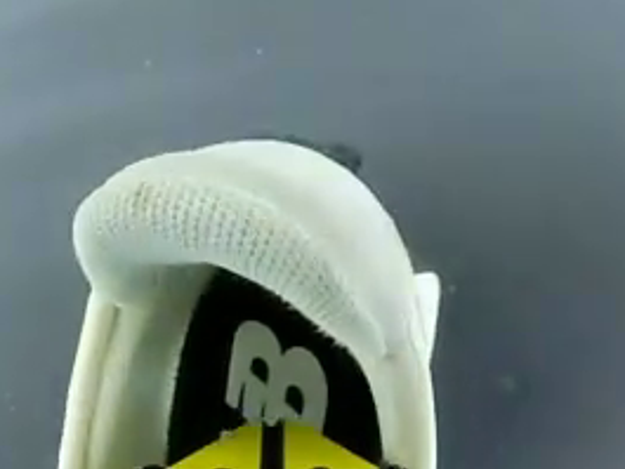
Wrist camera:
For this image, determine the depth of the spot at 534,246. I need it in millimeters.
Maybe 169 millimeters.

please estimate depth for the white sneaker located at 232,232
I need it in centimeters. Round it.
Its depth is about 9 centimeters.

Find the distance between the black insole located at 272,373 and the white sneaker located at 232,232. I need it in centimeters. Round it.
I'd say 5 centimeters.

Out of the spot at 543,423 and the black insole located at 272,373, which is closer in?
It looks like the black insole located at 272,373 is nearer.

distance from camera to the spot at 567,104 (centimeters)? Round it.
It's about 18 centimeters away.

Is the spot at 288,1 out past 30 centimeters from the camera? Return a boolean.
false

